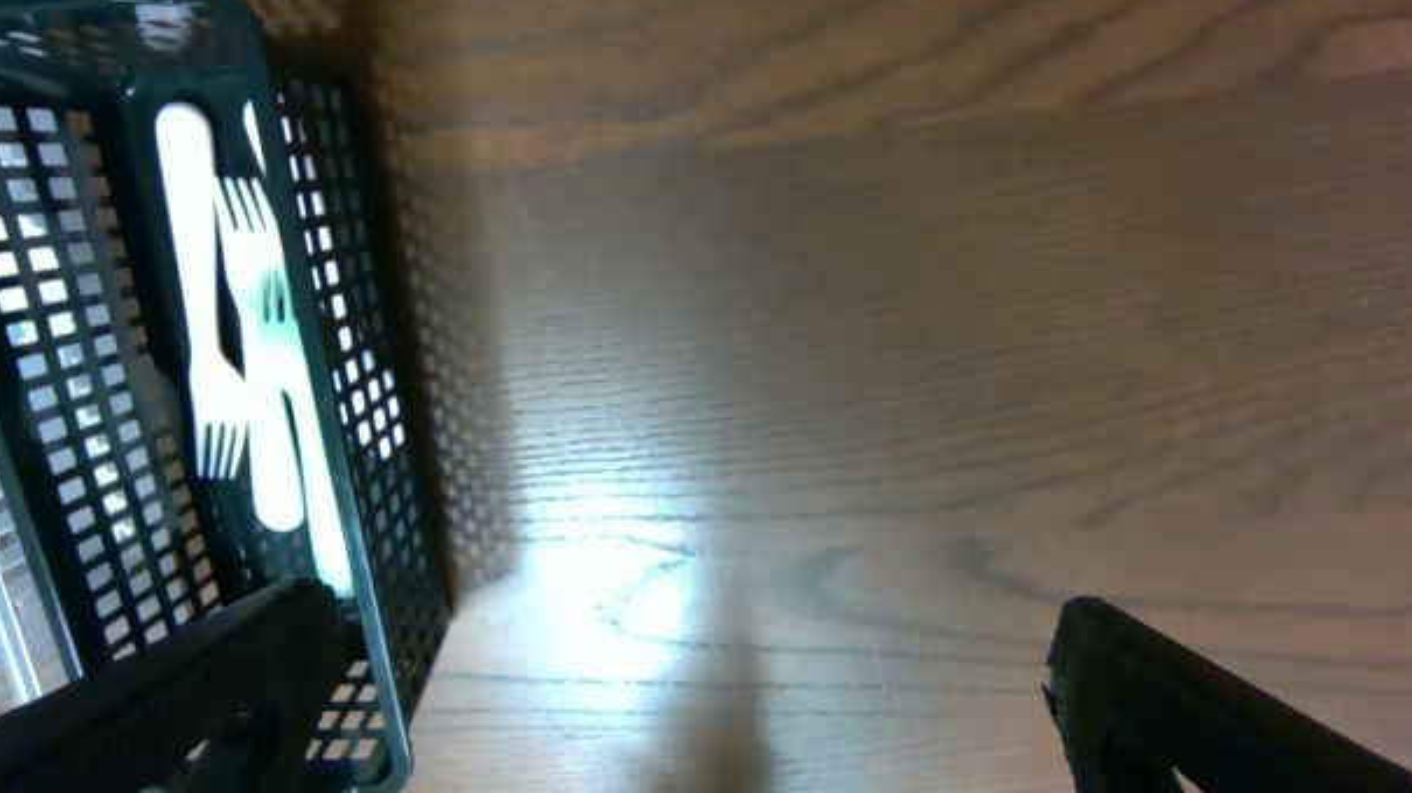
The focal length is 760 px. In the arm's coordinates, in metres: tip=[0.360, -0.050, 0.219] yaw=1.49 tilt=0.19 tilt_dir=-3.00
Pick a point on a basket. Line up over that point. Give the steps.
Basket: pixel (148, 549)
Going straight down, the gripper lands at: (714, 318)
Error right in the picture ≈ -0.236 m
Error up in the picture ≈ -0.094 m
Picture right, in the arm's axes = (cos(yaw), sin(yaw)) = (cos(1.49), sin(1.49)) = (0.081, 0.997)
Picture up, in the arm's axes = (-sin(yaw), cos(yaw)) = (-0.997, 0.081)
Move = error right · picture right + error up · picture up = -0.236 · (0.081, 0.997) + (-0.094) · (-0.997, 0.081) = (0.075, -0.243) m
Goal = tip + move = (0.360, -0.050) + (0.075, -0.243) = (0.435, -0.293) m
Distance to move = √(0.075² + (-0.243)²) = 0.254 m
Lined up before the move (within 0.02 m)? 0.254 ≥ 0.02, so no
